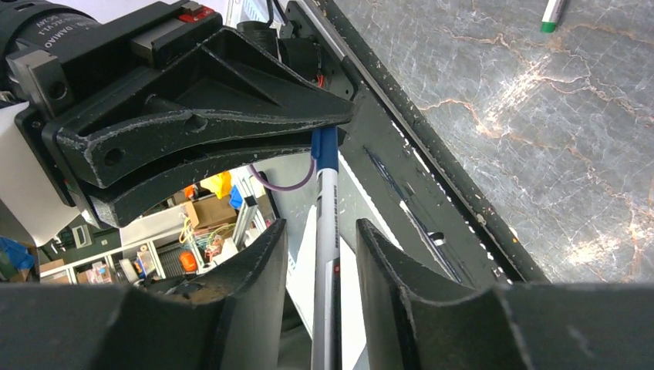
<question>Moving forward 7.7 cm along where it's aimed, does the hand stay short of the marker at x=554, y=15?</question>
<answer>Yes.</answer>
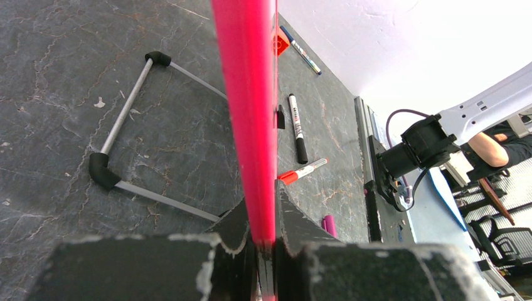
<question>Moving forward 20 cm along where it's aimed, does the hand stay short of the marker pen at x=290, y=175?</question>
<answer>No.</answer>
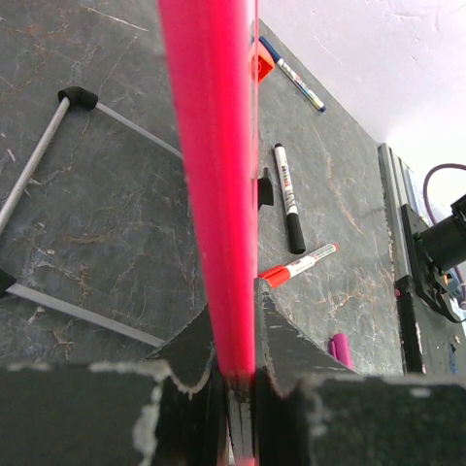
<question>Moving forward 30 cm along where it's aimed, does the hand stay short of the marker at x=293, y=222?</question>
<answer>No.</answer>
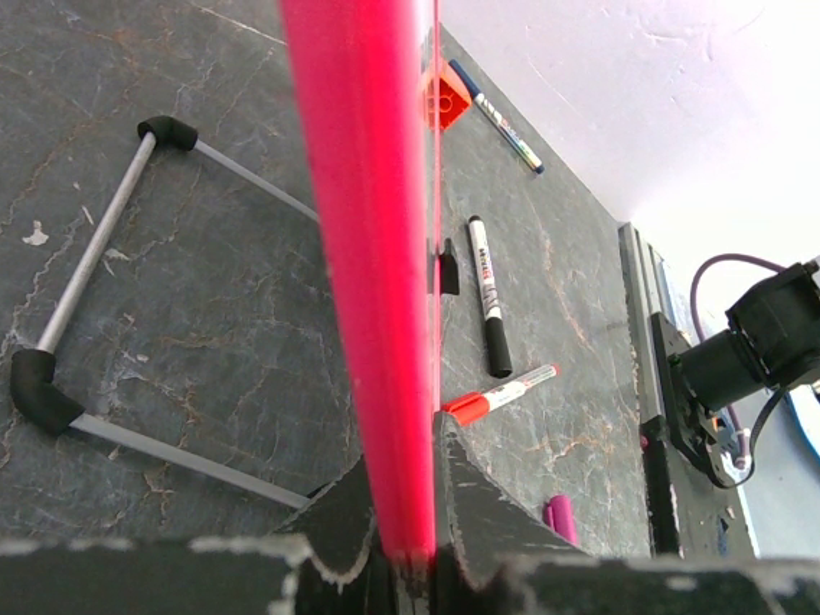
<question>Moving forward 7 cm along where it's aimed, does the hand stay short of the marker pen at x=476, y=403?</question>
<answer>Yes.</answer>
